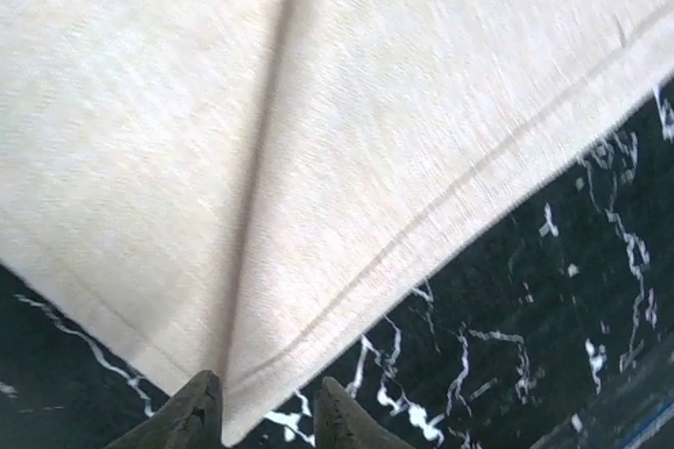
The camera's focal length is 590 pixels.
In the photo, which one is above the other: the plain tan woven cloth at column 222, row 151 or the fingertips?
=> the plain tan woven cloth at column 222, row 151
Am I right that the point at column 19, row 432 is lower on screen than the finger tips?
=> yes
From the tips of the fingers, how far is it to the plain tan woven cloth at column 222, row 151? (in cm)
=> approximately 7.0 centimeters
